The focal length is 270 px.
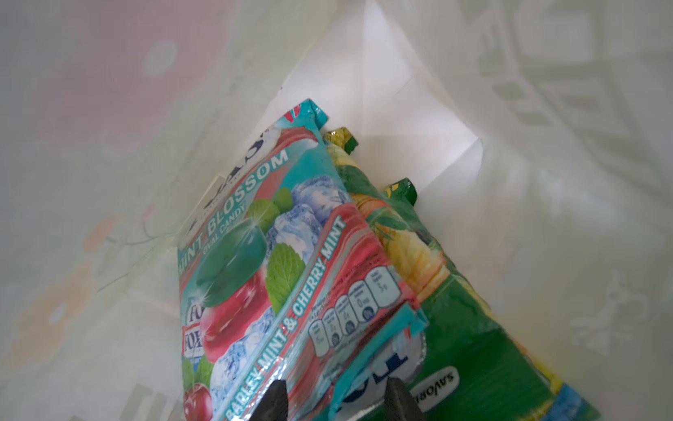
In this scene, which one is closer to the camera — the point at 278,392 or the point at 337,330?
the point at 278,392

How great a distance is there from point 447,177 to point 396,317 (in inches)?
4.41

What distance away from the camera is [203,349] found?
0.447 feet

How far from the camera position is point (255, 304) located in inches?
5.08

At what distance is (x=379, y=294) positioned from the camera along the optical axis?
10.3cm

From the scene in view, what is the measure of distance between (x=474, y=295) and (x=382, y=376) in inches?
1.99

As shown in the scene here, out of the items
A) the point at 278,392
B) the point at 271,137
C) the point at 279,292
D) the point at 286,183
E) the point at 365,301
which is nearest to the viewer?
the point at 278,392

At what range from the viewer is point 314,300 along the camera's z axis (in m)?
0.115

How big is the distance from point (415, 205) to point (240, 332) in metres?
0.130

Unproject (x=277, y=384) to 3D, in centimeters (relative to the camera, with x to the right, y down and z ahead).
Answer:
(-1.9, 5.3, 8.5)

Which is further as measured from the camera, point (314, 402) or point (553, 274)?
point (553, 274)

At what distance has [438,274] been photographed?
0.121m

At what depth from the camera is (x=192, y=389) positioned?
0.131 m

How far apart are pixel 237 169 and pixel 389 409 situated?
149mm

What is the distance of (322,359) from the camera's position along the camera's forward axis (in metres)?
0.105

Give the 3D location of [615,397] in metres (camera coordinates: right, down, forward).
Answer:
(0.120, 0.075, 0.111)

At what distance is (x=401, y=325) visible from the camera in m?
0.097

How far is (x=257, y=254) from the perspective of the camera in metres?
0.140

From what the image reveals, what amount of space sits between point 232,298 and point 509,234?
0.153 m

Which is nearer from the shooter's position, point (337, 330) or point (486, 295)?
point (337, 330)

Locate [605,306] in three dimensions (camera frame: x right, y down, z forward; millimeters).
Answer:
(122, 41, 122)

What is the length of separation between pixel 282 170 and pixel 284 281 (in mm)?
59

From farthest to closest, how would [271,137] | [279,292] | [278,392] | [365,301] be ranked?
1. [271,137]
2. [279,292]
3. [365,301]
4. [278,392]
